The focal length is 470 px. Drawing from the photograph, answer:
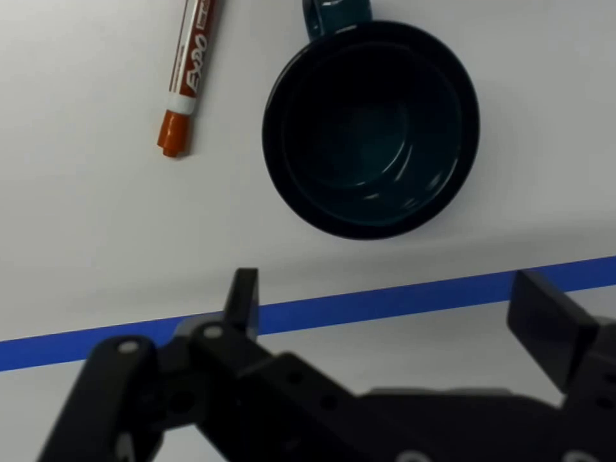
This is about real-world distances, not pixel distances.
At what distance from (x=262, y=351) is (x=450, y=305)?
0.276 m

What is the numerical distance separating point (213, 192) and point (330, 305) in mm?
118

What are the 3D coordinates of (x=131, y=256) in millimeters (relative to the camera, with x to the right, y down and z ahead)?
(-123, 18, 322)

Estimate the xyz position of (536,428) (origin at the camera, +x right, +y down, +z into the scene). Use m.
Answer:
(0.042, 0.036, 0.087)

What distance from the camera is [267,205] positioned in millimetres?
320

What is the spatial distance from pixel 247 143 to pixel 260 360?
0.745ft

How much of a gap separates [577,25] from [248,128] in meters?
0.218

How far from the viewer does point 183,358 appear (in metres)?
0.112

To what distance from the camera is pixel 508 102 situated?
31.4 centimetres

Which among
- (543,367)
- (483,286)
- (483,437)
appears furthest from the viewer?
(483,286)

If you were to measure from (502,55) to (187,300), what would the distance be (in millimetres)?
268

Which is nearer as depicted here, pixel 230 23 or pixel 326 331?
pixel 230 23

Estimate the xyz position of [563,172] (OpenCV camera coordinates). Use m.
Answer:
(0.177, -0.040, 0.332)

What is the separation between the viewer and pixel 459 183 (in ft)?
0.839

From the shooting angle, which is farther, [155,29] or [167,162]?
[167,162]

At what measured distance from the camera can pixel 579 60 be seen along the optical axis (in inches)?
12.22

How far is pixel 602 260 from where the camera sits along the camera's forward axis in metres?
0.356

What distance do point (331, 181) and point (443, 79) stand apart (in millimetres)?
88

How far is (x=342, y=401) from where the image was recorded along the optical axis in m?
0.085

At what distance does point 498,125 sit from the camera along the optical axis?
1.044 ft

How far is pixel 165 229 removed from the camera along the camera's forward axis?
0.319m

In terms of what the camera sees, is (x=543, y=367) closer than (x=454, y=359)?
Yes

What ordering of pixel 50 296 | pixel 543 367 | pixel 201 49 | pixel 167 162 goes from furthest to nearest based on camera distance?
pixel 50 296, pixel 167 162, pixel 201 49, pixel 543 367
